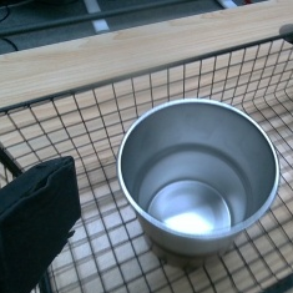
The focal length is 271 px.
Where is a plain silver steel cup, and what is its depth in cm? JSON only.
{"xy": [198, 177], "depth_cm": 20.6}
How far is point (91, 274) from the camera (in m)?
0.175
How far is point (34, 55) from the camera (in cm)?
29.5
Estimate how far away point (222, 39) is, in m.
0.329
